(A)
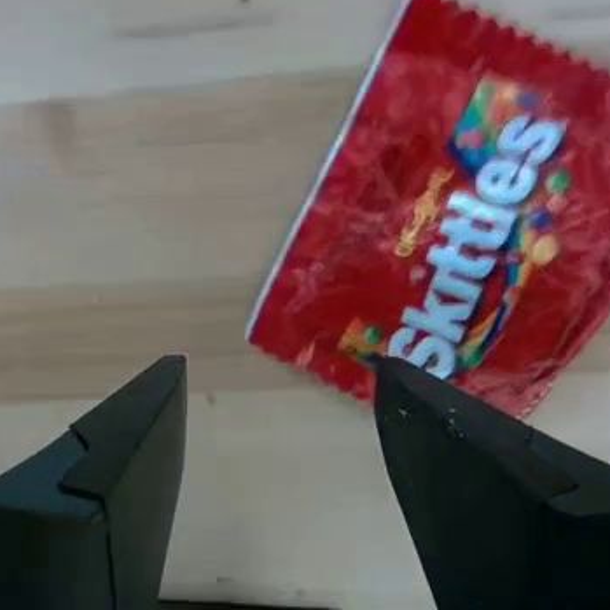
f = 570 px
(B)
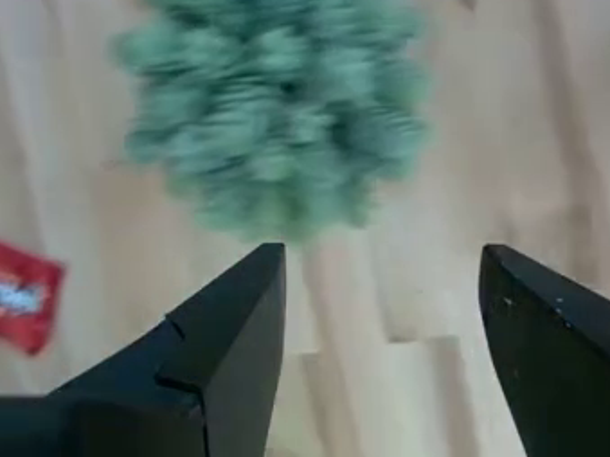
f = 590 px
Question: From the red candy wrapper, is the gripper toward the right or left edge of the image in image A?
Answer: left

